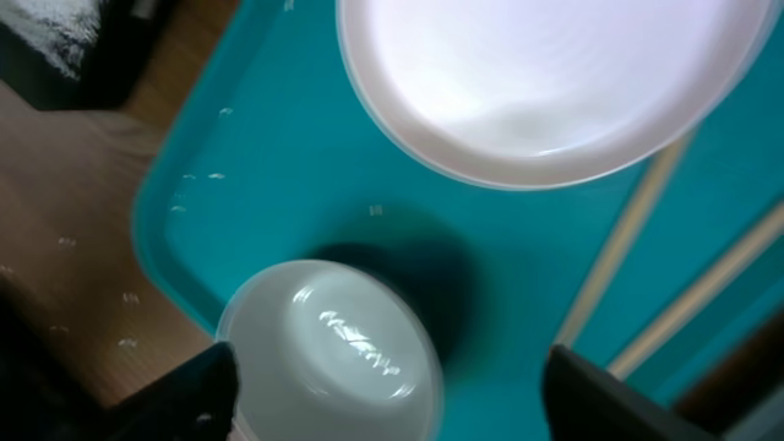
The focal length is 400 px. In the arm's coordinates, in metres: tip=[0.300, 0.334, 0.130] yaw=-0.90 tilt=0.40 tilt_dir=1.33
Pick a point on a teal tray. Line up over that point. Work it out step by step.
Teal tray: pixel (282, 179)
Spot straight below the gripper: (448, 255)
Gap right in the picture ≈ -0.104 m
Gap up in the picture ≈ 0.040 m
Picture right, in the arm's axes = (cos(yaw), sin(yaw)) = (cos(-0.90), sin(-0.90)) = (0.622, -0.783)
Picture up, in the arm's axes = (-sin(yaw), cos(yaw)) = (0.783, 0.622)
Move = gap right × picture right + gap up × picture up = -0.104 × (0.622, -0.783) + 0.040 × (0.783, 0.622) = (-0.033, 0.106) m
Target = tip + move = (0.300, 0.334) + (-0.033, 0.106) = (0.267, 0.440) m
Length of the move = √((-0.033)² + 0.106²) = 0.111 m
Lined up before moving (within 0.02 m)? 0.111 ≥ 0.02, so no
